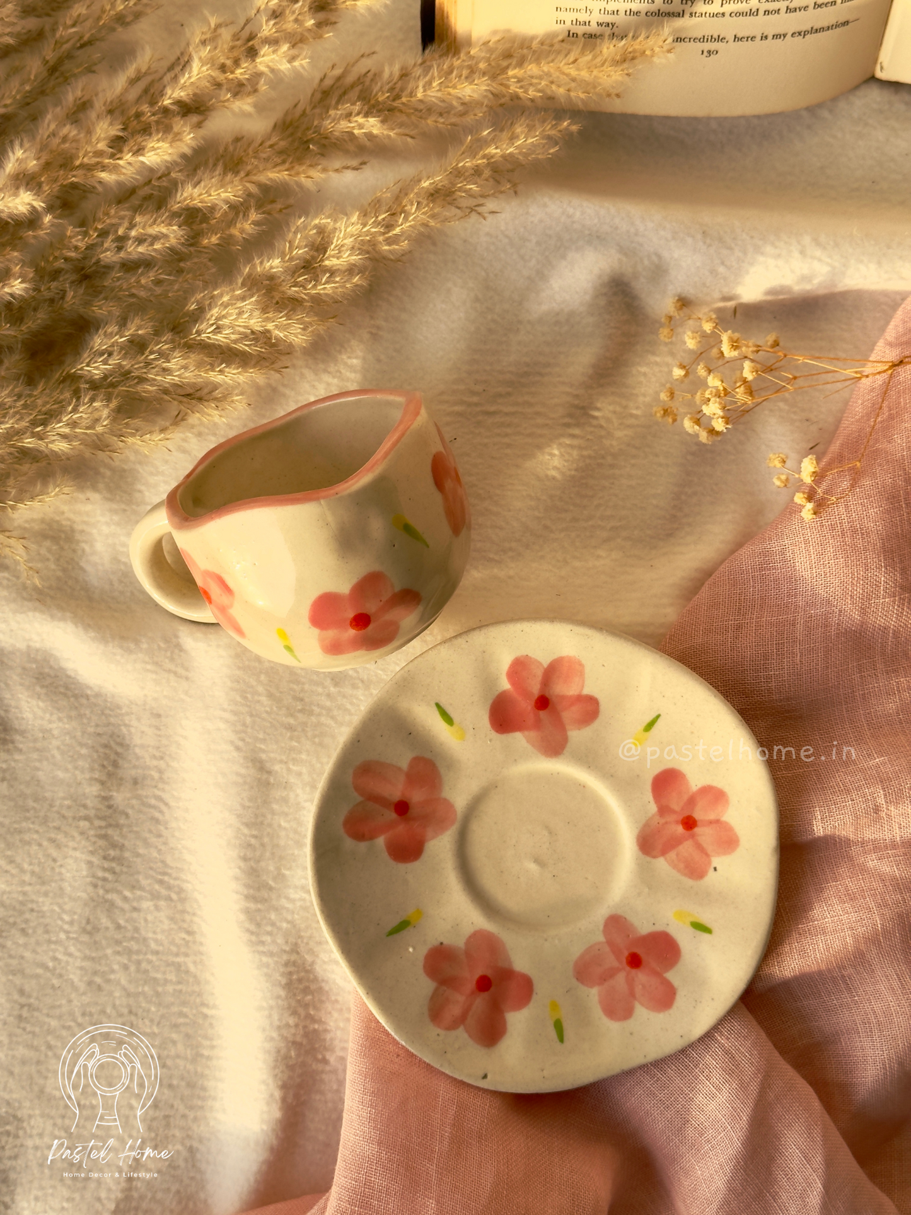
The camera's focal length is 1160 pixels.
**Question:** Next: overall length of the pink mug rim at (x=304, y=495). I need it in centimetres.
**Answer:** 7.8 centimetres

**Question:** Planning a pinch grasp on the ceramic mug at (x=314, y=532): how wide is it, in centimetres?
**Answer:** 9.8 centimetres

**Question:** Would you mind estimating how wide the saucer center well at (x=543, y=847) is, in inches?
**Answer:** 2.1 inches

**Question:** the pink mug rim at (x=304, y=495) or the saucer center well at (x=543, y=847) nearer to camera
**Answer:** The pink mug rim

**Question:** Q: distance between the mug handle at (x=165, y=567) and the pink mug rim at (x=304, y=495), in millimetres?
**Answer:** 76 millimetres

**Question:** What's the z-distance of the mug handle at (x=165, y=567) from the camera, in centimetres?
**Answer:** 37.3 centimetres

